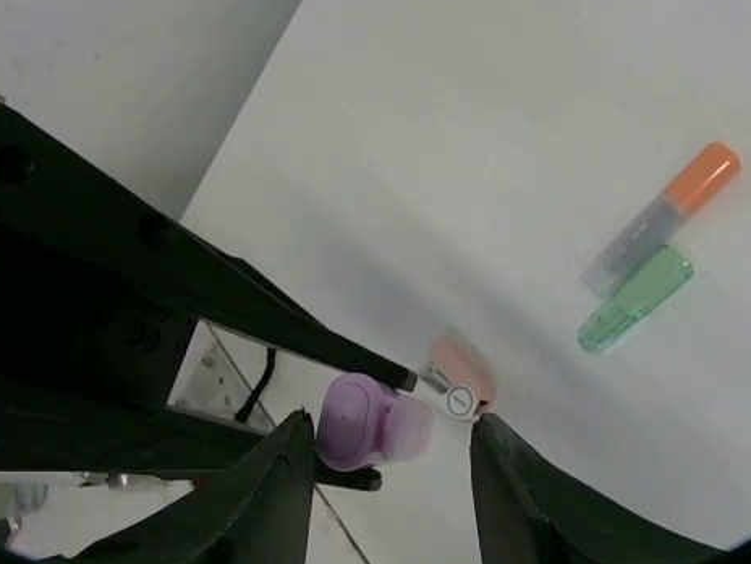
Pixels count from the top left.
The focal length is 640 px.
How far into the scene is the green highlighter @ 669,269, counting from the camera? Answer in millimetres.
~395 mm

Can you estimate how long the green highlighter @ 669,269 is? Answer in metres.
~0.084 m

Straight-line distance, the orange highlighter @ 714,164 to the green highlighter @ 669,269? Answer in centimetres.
~6.8 cm

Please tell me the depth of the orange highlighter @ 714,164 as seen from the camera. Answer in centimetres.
~38.3 cm

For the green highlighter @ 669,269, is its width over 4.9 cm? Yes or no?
no

